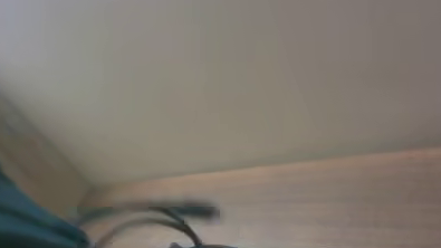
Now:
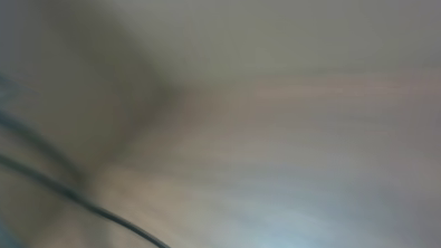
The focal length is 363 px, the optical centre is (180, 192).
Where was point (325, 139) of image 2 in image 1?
[224, 213]
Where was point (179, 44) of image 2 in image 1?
[94, 148]
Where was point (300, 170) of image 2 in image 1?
[209, 240]
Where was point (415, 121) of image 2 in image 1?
[281, 192]
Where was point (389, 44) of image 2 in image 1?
[253, 140]
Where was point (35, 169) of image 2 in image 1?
out of view
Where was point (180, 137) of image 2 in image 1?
[105, 228]
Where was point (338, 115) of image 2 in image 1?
[230, 194]
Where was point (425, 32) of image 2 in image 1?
[274, 132]
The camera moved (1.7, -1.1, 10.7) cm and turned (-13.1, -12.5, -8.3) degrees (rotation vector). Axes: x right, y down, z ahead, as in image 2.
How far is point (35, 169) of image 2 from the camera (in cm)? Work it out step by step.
Same point in image 1: out of view, so can't triangulate
Depth by eye ≈ 91.9 cm
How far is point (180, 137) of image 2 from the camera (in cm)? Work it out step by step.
Same point in image 1: (105, 228)
Lens distortion: small
With the camera's turn undone = (105, 228) rotated by (13.1, 12.5, 8.3) degrees = (187, 139)
Shift in x = 187 - 180 = 7 px, too small to triangulate
Depth by eye ≈ 80.3 cm
